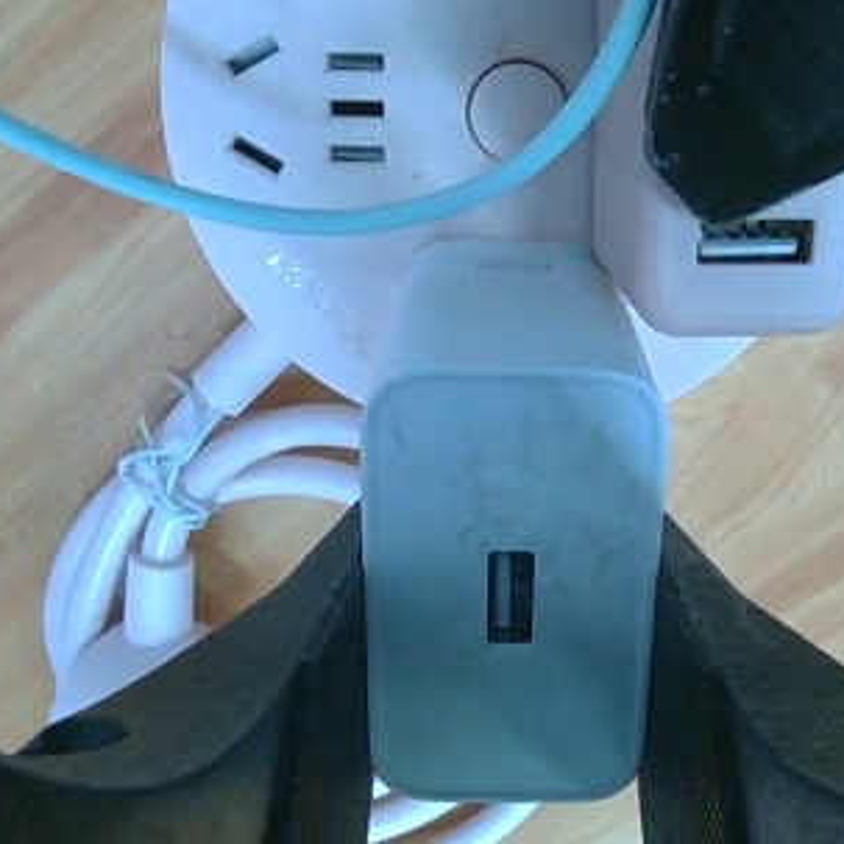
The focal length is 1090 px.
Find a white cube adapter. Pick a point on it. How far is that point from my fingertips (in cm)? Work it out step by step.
Where the fingertips would meet: at (511, 534), depth ≈ 14.9 cm
White cube adapter: at (516, 424), depth ≈ 11.0 cm
Ahead = object depth − fingertip depth = 11.0 − 14.9 = -3.9 cm
Right of the fingertips ≈ 0.1 cm
Down from the fingertips ≈ -1.6 cm
Distance = √(ahead² + right² + down²) = √((-3.9)² + 0.1² + (-1.6)²) = 4.2 cm
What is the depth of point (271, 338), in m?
0.16
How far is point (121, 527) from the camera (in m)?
0.18
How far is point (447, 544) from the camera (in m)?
0.11
